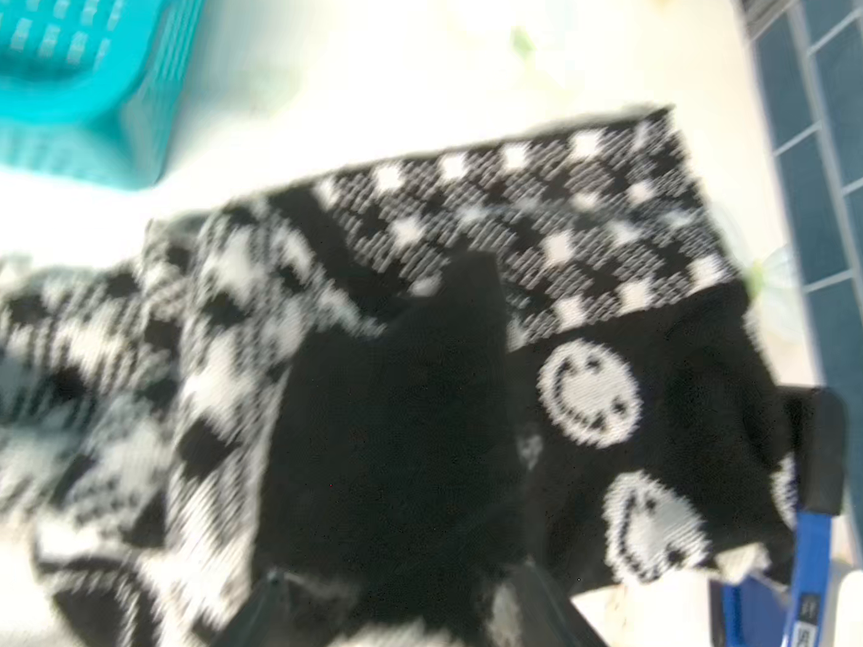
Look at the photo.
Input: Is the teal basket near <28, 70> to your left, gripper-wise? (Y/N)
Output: Y
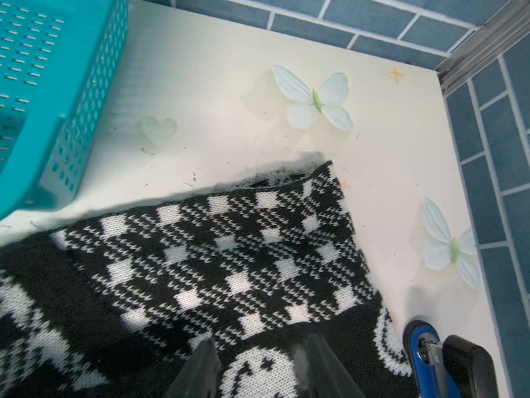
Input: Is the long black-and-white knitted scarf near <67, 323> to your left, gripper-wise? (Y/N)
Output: Y
